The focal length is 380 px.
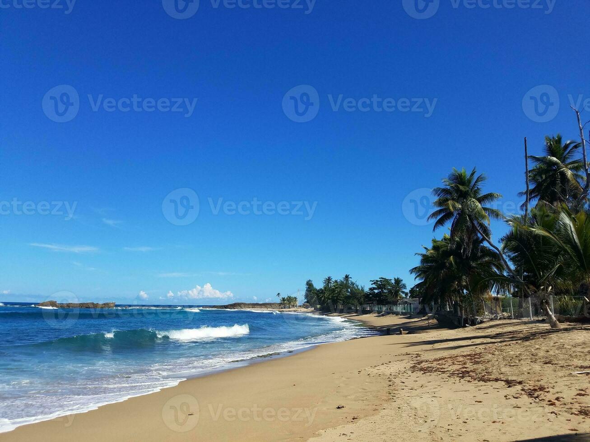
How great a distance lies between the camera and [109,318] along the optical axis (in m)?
73.2

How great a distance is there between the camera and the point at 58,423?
795 centimetres

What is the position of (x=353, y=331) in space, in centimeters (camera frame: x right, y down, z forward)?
(569, 1071, 3706)

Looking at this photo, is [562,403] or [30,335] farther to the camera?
[30,335]

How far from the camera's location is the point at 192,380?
1270 cm

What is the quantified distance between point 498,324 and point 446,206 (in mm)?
8757

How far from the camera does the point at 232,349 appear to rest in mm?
22969

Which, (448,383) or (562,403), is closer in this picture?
(562,403)

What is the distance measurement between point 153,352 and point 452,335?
16.6 metres

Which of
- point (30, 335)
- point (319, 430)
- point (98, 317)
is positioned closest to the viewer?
point (319, 430)

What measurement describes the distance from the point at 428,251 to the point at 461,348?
1138 inches

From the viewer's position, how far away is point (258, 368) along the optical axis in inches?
587

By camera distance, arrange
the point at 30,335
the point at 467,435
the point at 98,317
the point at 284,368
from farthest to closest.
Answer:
1. the point at 98,317
2. the point at 30,335
3. the point at 284,368
4. the point at 467,435

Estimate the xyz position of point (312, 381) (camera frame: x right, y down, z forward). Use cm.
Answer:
(52, 477, 1133)

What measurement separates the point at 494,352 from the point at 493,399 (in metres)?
5.26

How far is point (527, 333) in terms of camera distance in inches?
580

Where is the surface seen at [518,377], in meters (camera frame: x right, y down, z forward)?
(4.69, 3.28, 8.00)

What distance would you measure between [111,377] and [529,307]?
68.3 feet

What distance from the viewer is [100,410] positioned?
891cm

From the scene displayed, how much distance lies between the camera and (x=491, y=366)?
9.45 m

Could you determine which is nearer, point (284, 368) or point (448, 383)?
point (448, 383)

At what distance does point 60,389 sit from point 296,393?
731cm

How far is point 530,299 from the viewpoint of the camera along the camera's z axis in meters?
20.6
